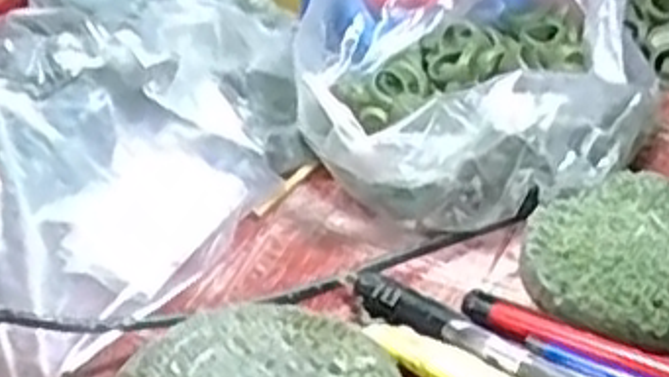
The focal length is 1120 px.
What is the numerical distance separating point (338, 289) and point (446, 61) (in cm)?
14.6

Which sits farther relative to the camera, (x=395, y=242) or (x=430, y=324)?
(x=395, y=242)

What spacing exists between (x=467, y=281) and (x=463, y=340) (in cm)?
5.0

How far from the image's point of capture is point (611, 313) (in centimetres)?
44.4

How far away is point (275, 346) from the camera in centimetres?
40.2

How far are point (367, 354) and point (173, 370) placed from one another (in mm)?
68

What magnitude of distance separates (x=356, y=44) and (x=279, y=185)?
8.8cm

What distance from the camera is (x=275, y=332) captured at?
0.409 meters

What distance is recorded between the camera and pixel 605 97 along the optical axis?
516 millimetres

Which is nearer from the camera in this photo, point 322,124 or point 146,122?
point 322,124

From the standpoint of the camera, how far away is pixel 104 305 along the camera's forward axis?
1.594 feet

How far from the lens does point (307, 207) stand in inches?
21.32

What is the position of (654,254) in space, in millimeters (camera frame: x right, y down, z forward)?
(132, 27, 457)

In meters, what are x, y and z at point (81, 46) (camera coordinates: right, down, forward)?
(-0.124, -0.070, 0.562)

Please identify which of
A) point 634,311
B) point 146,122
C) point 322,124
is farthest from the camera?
point 146,122

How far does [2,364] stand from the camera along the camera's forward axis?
43.2 cm

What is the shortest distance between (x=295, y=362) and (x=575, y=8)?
1.038 feet

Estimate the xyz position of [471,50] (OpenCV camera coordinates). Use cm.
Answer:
(7.2, -7.3, 58.9)

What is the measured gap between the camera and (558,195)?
50.0 centimetres

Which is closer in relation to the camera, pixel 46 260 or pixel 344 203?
pixel 46 260

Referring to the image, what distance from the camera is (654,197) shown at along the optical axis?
19.46 inches

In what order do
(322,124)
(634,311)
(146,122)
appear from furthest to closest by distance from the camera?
(146,122) → (322,124) → (634,311)
